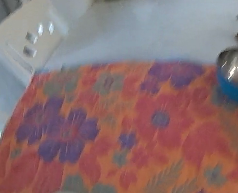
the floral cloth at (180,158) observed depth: 10 inches
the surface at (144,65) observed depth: 17 inches
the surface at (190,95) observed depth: 14 inches
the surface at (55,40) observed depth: 30 inches
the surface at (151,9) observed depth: 28 inches
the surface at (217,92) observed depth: 13 inches
